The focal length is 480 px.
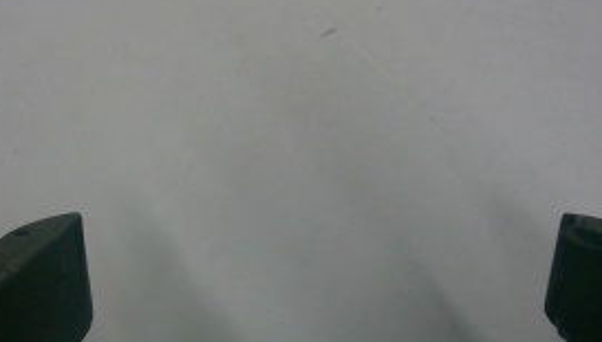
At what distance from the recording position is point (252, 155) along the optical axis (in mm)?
134

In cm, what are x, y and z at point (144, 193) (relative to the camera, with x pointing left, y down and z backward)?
(4.3, 0.6, -12.8)

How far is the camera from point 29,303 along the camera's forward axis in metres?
0.07

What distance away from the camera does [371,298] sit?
118mm

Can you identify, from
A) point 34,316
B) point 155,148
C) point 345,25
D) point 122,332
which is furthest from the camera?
point 345,25

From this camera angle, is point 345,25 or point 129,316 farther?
point 345,25

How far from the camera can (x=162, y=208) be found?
0.13 m

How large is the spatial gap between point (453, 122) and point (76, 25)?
0.399 feet

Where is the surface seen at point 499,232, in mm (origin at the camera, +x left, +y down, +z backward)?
(-51, 16, -126)

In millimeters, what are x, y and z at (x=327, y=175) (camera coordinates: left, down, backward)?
(-7, 1, -132)

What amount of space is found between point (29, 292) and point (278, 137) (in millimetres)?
82

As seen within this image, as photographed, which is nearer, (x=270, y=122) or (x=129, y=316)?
(x=129, y=316)

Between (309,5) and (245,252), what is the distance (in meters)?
0.09

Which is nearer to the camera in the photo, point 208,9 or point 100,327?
point 100,327

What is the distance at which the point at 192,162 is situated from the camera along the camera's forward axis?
133 millimetres

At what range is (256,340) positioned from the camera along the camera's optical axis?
0.11 metres

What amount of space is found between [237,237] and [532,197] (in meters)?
0.08

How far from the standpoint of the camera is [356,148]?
136mm

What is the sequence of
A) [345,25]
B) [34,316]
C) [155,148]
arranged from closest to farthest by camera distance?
[34,316] < [155,148] < [345,25]

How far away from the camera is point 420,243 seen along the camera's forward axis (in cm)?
12.4

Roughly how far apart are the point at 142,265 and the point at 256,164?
1.61 inches

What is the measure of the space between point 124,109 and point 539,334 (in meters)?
0.13

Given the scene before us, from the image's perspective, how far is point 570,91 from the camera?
14.7cm
